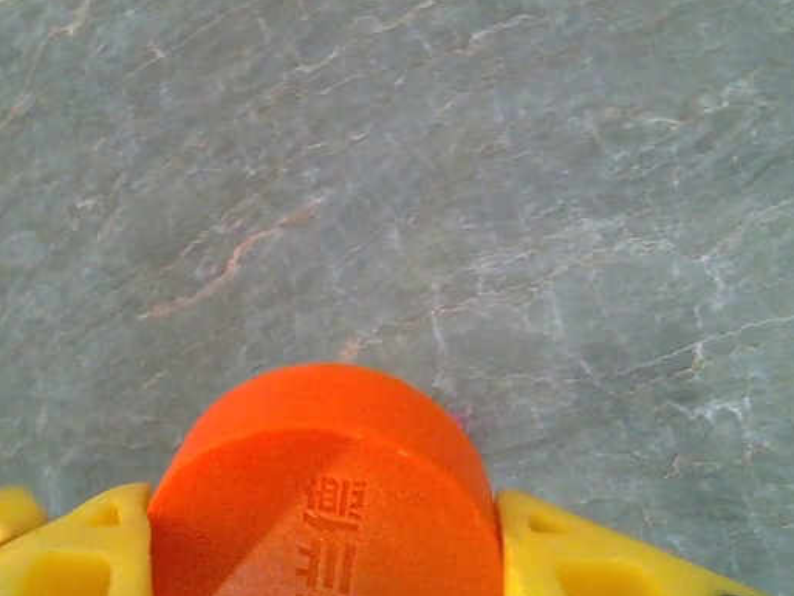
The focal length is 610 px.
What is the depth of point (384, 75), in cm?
39.2
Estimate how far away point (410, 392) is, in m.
0.084
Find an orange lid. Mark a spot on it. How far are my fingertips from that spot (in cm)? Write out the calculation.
Where the fingertips would meet: pixel (341, 527), depth: about 9.3 cm
Orange lid: pixel (324, 528), depth: about 7.4 cm
Forward = object depth - fingertip depth = 7.4 - 9.3 = -1.9 cm
Right of the fingertips: about -0.2 cm
Down from the fingertips: about -0.7 cm
Total distance = sqrt(forward^2 + right^2 + down^2) = sqrt((-1.9)^2 + (-0.2)^2 + (-0.7)^2) = 2.0 cm
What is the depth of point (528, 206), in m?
0.344
